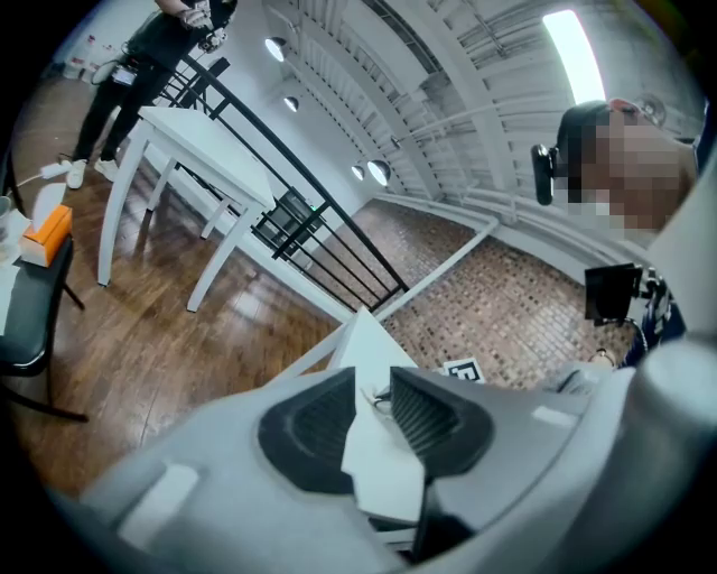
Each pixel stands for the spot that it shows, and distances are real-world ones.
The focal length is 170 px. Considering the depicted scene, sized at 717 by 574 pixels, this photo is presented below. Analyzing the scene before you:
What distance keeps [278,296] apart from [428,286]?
173.4cm

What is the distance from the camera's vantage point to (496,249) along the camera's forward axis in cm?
170.5

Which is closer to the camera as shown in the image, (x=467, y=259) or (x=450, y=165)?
(x=467, y=259)

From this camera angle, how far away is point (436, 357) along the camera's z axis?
1.513 meters

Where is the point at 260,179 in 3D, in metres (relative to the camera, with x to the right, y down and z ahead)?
(-0.478, -0.498, 0.648)

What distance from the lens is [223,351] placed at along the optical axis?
69.4cm

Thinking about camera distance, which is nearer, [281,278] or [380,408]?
[380,408]

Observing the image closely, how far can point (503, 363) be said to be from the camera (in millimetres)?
1090

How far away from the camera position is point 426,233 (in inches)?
106.17

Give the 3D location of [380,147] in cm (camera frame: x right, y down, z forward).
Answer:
(43.8, -337.7, 343.6)

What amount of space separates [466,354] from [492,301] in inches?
23.87

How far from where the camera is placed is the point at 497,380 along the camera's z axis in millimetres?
1045

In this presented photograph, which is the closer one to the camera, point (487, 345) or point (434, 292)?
point (487, 345)

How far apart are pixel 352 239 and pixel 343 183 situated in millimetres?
1680

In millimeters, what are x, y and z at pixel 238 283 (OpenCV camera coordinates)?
(-937, -20, 1108)

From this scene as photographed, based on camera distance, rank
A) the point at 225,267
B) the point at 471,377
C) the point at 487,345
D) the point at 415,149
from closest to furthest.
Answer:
1. the point at 471,377
2. the point at 225,267
3. the point at 487,345
4. the point at 415,149

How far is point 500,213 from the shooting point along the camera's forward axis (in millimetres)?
1800

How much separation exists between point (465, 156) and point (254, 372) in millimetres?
3152

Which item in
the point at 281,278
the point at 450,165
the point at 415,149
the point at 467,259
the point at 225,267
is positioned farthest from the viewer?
the point at 415,149

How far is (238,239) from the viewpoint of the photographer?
0.601 metres

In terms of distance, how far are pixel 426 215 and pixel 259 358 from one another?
10.882 feet

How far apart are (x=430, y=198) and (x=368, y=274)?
198.4cm

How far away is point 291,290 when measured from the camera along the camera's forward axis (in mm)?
1695
